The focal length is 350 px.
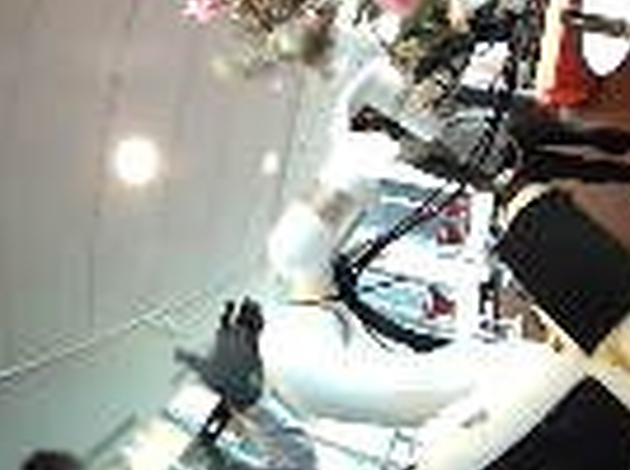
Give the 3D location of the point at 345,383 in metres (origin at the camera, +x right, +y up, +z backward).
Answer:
(0.036, -0.193, -0.461)

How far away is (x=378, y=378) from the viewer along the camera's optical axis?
1.445ft

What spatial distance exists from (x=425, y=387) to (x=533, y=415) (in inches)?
4.56

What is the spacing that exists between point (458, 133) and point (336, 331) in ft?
4.566

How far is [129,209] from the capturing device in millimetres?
2244

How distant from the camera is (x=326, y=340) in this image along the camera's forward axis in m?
0.487

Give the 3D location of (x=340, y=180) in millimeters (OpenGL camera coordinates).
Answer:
(35, 73, -486)

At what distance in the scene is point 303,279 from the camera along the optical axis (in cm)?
51.8

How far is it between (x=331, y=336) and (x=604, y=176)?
1.702 m

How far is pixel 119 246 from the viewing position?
228.2 centimetres

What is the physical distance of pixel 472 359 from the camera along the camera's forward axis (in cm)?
38.2

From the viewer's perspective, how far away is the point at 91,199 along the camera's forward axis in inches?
76.55

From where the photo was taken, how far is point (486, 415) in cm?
33.9

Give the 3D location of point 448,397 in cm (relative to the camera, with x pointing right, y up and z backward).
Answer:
(13.6, -18.0, -36.4)

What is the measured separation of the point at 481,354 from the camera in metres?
0.385
